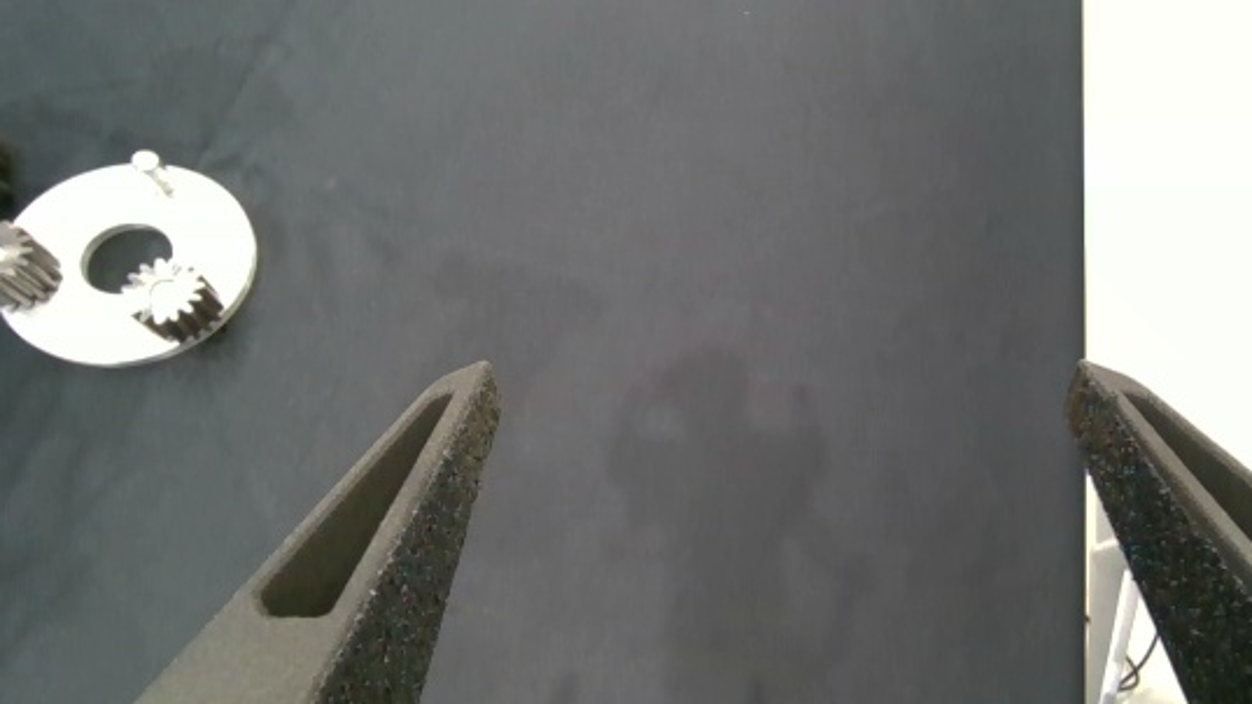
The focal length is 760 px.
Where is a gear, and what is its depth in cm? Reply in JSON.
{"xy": [5, 264], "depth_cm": 41.7}
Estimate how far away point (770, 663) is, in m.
0.432
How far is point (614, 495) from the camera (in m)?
0.455
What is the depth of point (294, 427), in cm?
44.3
